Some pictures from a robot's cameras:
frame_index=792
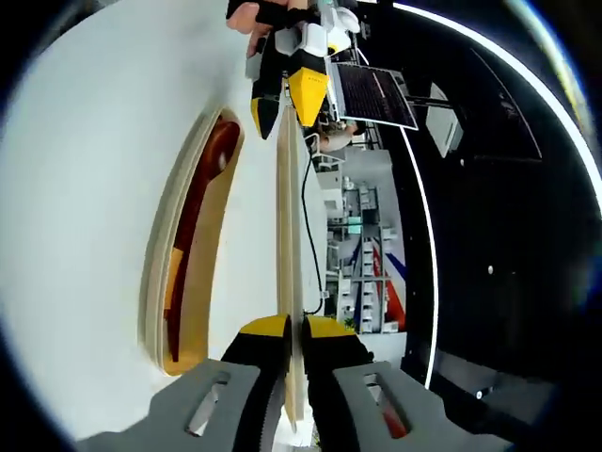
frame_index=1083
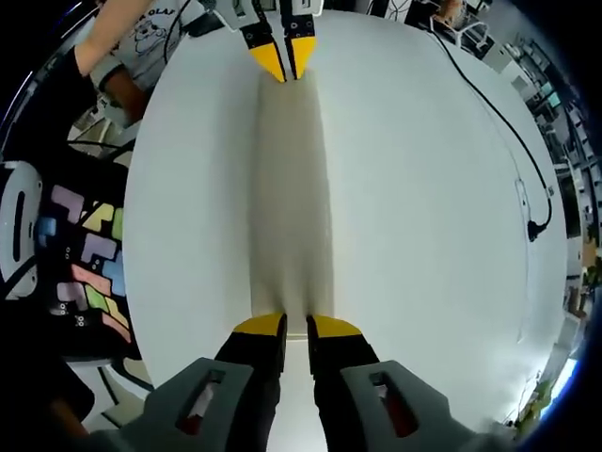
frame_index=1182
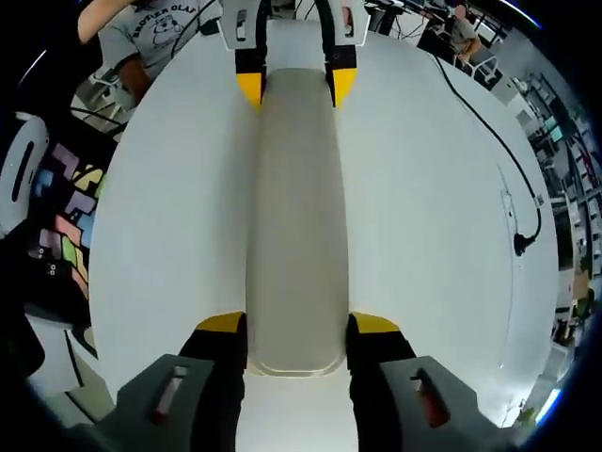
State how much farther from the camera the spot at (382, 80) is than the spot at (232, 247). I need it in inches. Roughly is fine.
3 inches
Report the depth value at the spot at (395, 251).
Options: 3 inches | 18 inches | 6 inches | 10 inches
6 inches
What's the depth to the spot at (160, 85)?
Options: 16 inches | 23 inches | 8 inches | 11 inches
8 inches
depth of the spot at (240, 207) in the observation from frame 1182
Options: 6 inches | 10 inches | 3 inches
6 inches
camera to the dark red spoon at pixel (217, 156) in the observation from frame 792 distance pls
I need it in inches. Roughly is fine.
6 inches
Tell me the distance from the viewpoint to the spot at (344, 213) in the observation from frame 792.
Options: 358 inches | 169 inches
169 inches
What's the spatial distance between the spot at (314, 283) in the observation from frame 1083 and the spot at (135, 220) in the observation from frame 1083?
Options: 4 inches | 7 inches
7 inches
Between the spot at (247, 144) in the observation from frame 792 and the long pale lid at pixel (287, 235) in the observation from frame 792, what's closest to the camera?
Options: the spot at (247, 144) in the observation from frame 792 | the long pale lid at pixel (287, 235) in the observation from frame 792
the long pale lid at pixel (287, 235) in the observation from frame 792
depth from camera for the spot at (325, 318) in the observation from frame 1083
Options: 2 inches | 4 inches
4 inches
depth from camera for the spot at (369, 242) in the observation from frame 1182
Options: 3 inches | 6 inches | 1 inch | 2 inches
6 inches
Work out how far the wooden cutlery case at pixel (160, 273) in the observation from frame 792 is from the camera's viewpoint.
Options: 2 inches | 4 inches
4 inches
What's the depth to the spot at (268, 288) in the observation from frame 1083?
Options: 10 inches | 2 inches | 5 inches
5 inches
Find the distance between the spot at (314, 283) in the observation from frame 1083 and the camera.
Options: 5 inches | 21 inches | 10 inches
5 inches
